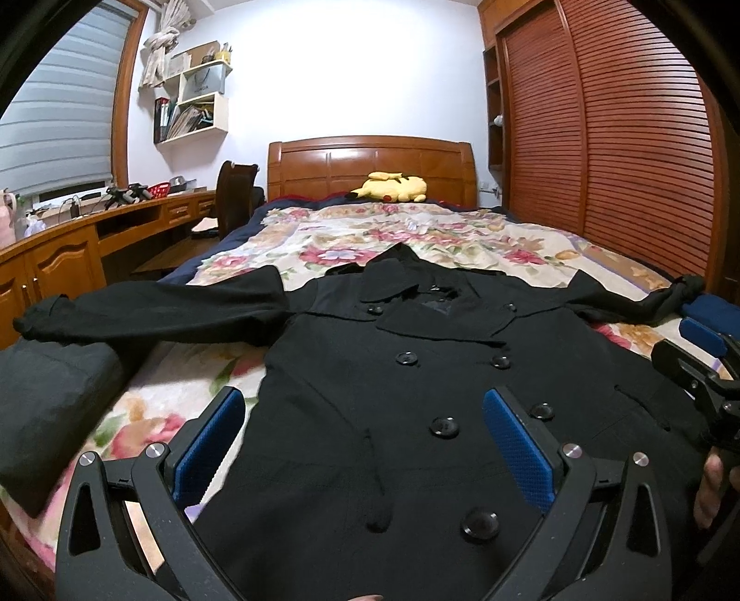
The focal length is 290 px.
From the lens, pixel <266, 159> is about 65 inches away.
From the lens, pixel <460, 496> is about 6 inches away.
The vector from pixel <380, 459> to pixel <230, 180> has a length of 50 inches.
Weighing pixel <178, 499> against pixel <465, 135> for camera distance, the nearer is pixel <178, 499>.
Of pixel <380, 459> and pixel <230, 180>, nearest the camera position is pixel <380, 459>.
